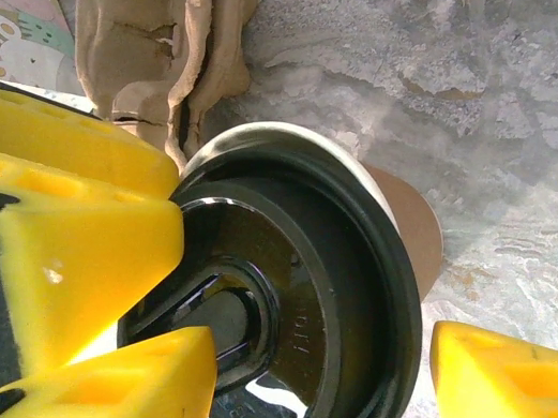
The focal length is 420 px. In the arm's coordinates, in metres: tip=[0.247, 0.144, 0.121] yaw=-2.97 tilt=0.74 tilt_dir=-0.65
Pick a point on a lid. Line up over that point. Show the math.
Lid: at (297, 283)
Spot straight below the gripper: (323, 344)
Error right in the picture ≈ -0.004 m
Error up in the picture ≈ 0.014 m
Picture right, in the arm's axes = (cos(yaw), sin(yaw)) = (cos(-2.97), sin(-2.97)) = (-0.985, -0.171)
Picture up, in the arm's axes = (-sin(yaw), cos(yaw)) = (0.171, -0.985)
Move = error right · picture right + error up · picture up = -0.004 · (-0.985, -0.171) + 0.014 · (0.171, -0.985) = (0.006, -0.013) m
Goal = tip + move = (0.247, 0.144) + (0.006, -0.013) = (0.253, 0.131) m
Length of the move = √(0.006² + (-0.013)²) = 0.014 m
Lined up to begin with (within 0.02 m)? 0.014 < 0.02, so yes
